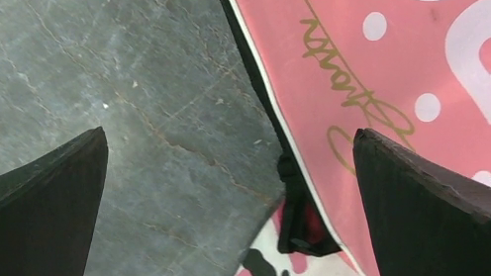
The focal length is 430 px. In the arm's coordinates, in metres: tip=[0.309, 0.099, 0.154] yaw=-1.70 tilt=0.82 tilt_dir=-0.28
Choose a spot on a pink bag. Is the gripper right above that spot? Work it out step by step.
Pink bag: at (417, 36)
Spot straight below the gripper: (198, 97)
Gap right in the image ≈ 0.137 m
Gap up in the image ≈ 0.042 m
Image right, in the arm's axes = (cos(yaw), sin(yaw)) = (cos(-1.70), sin(-1.70)) = (-0.129, -0.992)
Image up, in the arm's axes = (-sin(yaw), cos(yaw)) = (0.992, -0.129)
Move = gap right × image right + gap up × image up = 0.137 × (-0.129, -0.992) + 0.042 × (0.992, -0.129) = (0.024, -0.141) m
Target = tip + move = (0.309, 0.099) + (0.024, -0.141) = (0.333, -0.042) m
Length of the move = √(0.024² + (-0.141)²) = 0.143 m
Lined up (within 0.02 m)? 0.143 ≥ 0.02, so no
